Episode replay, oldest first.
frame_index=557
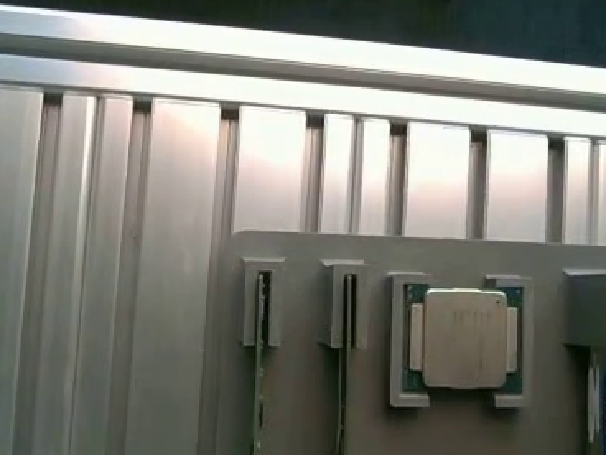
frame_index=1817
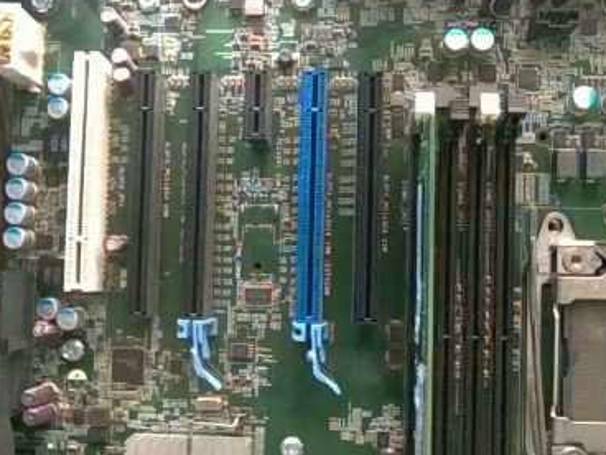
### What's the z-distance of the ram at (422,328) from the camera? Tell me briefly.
215 millimeters from the camera.

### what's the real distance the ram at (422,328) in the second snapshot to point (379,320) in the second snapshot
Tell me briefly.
Roughly 24 millimeters.

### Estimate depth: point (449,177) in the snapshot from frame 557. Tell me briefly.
The camera is 310 millimeters from point (449,177) in the snapshot from frame 557.

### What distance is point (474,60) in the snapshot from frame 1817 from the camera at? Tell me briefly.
About 242 millimeters from the camera.

